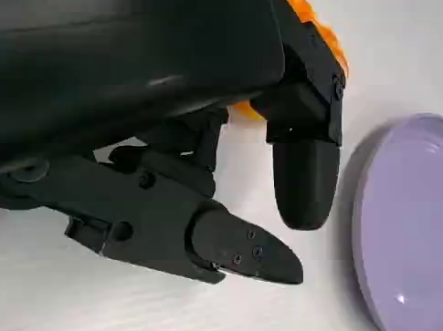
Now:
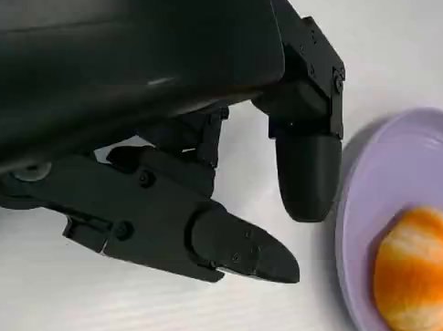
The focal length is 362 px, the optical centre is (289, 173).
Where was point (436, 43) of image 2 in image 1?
[430, 52]
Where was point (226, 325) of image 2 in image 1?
[255, 327]
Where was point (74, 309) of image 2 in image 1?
[119, 319]
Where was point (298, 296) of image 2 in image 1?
[313, 297]
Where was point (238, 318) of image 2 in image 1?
[266, 320]
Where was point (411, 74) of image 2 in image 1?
[409, 83]
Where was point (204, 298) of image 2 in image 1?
[234, 303]
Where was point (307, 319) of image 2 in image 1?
[327, 318]
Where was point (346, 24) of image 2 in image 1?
[349, 39]
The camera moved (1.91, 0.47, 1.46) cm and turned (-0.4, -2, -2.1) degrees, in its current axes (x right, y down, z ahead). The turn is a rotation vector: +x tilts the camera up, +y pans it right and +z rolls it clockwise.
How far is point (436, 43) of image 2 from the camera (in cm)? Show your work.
Match in image 1: (430, 52)
Lens distortion: small
With the camera's turn undone = (430, 52) rotated by (0.4, 2, 2.1) degrees = (450, 53)
Disparity in x = 450 − 436 = 14 px
Pixels from centre = 450 − 289 = 161 px
Depth = (focal length × move right − pixels from centre × move ahead) / disparity = (362 × 1.91 − 161 × 1.46) / 14 = (691.42 − 235.06) / 14 = 456.36 / 14 = 32.6 cm
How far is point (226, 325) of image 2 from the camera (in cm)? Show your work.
Match in image 1: (255, 327)
Lens distortion: small
With the camera's turn undone = (255, 327) rotated by (0.4, 2, 2.1) degrees = (262, 322)
Disparity in x = 262 − 226 = 36 px
Pixels from centre = 262 − 289 = -27 px
Depth = (focal length × move right − pixels from centre × move ahead) / disparity = (362 × 1.91 − (-27) × 1.46) / 36 = (691.42 − (-39.42)) / 36 = 730.84 / 36 = 20.3 cm
